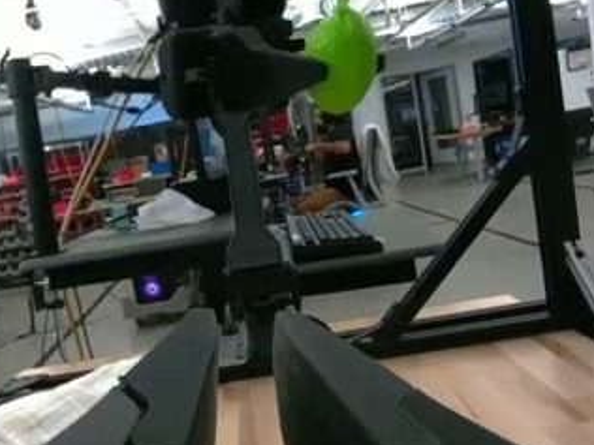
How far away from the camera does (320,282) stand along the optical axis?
3.392 ft

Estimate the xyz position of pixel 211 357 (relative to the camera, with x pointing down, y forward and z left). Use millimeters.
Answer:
(19, 84, 12)

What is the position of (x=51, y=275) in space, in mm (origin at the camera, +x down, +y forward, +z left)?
(100, 1094, 464)

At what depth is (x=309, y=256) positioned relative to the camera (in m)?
1.086

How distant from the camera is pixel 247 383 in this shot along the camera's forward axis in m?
0.741

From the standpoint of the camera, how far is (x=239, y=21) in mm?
419

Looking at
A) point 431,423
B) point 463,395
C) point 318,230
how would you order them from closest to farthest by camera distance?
point 431,423 < point 463,395 < point 318,230

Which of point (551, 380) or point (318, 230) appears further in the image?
point (318, 230)

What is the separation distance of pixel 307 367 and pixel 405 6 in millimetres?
5203

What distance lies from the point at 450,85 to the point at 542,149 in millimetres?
4897

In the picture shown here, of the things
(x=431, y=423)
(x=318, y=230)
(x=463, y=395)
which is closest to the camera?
(x=431, y=423)

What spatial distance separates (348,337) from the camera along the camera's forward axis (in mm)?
799

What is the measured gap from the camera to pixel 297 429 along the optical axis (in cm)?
8.9

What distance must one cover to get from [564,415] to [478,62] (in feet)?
16.997

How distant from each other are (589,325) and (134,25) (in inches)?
169.44

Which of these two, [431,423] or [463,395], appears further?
[463,395]

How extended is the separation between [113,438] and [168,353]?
0.080ft

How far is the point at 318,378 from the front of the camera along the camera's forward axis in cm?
8.0

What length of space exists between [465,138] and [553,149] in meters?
4.749

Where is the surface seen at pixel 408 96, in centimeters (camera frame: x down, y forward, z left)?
(-106.8, 541.5, -91.6)

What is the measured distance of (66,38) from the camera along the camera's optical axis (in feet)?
14.884

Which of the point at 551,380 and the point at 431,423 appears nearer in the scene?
the point at 431,423

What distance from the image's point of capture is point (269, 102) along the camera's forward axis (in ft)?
1.310
